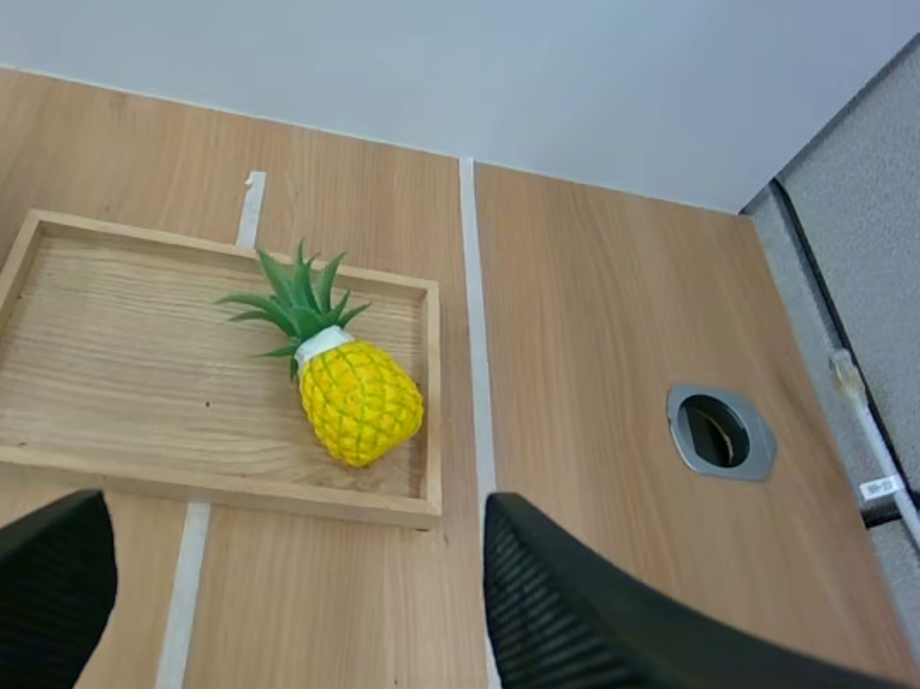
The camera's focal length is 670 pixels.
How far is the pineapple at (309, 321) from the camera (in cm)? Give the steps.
Actual span ≈ 12.9 cm
Edge pixels: (263, 251), (392, 446)
Span in pixels = √((392 - 263)² + (446 - 251)²) = 234 px
Depth = focal length · actual span / span in pixels = 670 · 12.9 / 234 = 36.9 cm
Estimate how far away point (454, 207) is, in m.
0.519
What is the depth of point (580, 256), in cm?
52.2
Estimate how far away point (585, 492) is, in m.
0.414
